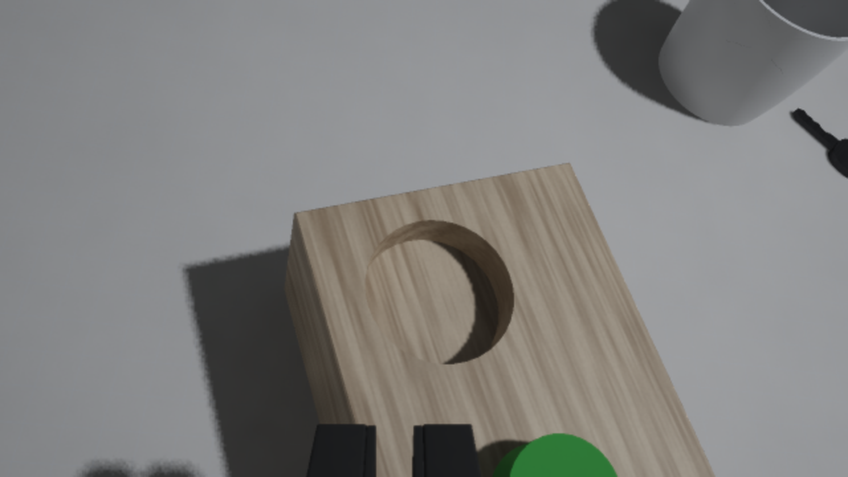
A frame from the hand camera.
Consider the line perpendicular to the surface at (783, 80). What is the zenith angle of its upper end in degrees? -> Around 88 deg.
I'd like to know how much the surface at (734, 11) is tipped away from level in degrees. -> Around 89 deg.
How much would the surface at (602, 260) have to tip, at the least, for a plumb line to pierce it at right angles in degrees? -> Around 0 deg.
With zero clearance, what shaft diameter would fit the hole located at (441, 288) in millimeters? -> Around 42 mm.
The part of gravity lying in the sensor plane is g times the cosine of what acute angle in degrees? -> Around 61 deg.
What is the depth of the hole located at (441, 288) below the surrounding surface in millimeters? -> Around 13 mm.
